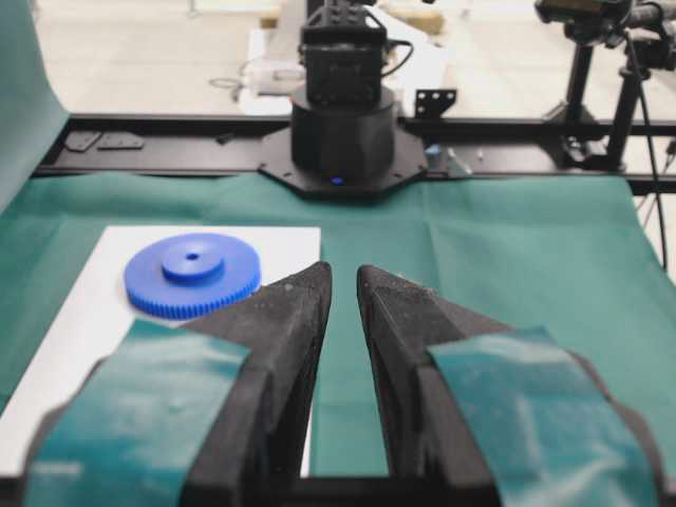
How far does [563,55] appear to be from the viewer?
384.5cm

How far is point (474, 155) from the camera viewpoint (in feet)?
2.890

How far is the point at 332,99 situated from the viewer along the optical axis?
784 millimetres

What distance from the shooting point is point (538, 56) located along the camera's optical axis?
383.0cm

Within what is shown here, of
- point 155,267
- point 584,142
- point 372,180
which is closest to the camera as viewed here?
point 155,267

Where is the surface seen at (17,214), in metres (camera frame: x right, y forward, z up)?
(-0.346, 0.747, 0.038)

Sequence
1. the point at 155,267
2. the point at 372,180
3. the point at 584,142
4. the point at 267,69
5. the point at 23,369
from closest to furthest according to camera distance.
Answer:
the point at 23,369 < the point at 155,267 < the point at 372,180 < the point at 584,142 < the point at 267,69

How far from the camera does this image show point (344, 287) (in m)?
0.629

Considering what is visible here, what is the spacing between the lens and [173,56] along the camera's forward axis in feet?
11.265

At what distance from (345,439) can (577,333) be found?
0.233m

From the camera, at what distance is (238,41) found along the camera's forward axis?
3665 mm

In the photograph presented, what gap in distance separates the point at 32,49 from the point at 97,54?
2.835m

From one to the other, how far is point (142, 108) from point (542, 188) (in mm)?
2371

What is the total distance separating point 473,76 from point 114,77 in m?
1.817

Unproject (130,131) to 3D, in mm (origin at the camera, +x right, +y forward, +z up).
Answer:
(-281, 957, 168)

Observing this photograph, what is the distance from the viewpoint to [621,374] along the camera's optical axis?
534 millimetres

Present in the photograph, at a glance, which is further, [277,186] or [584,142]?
[584,142]

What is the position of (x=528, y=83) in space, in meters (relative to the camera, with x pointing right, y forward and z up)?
(1.029, 3.438, 0.847)

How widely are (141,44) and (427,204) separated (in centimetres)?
323.7

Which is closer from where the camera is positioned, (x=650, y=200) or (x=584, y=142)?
(x=650, y=200)

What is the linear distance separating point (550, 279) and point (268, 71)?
2814 millimetres

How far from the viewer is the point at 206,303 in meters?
0.577

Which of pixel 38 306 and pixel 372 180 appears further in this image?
pixel 372 180
